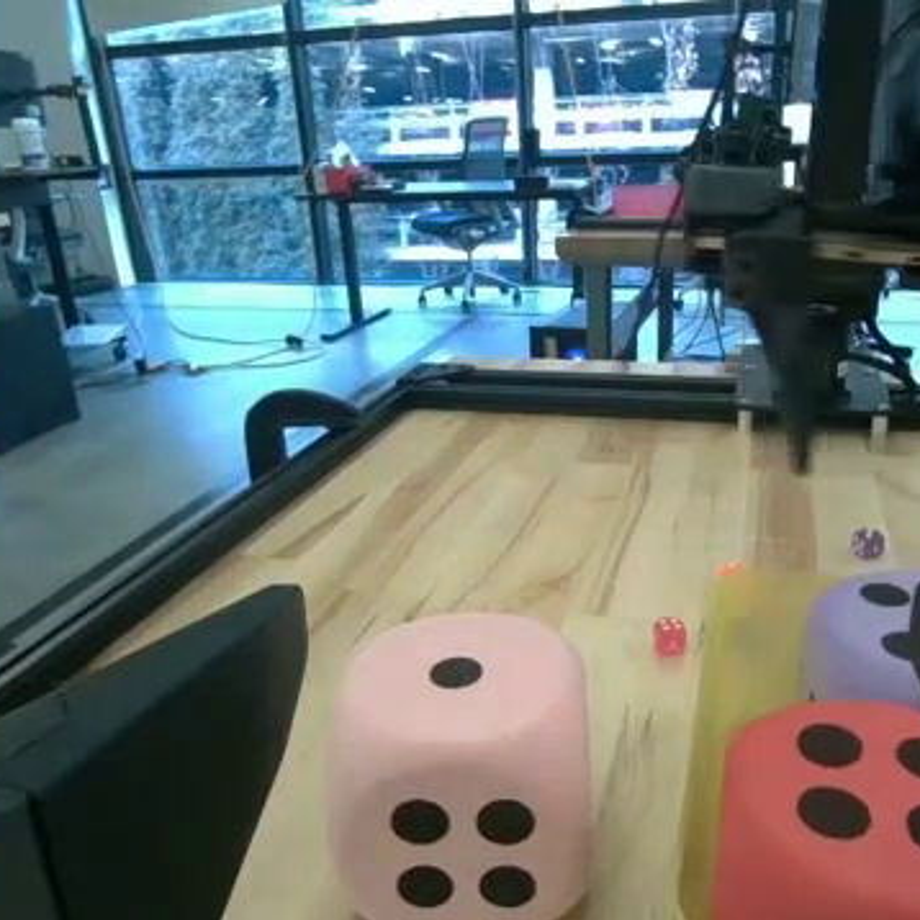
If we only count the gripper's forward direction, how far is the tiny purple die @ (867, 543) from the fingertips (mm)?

351 millimetres

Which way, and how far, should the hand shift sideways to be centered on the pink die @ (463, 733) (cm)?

Left: 3.5 centimetres

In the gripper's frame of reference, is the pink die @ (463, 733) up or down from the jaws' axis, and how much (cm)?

Down: 10.3 centimetres

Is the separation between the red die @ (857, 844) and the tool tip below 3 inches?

No

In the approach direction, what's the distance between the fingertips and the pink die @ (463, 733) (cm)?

11.0 centimetres

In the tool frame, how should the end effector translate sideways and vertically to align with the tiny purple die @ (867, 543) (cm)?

Right: 17.9 centimetres, down: 15.3 centimetres

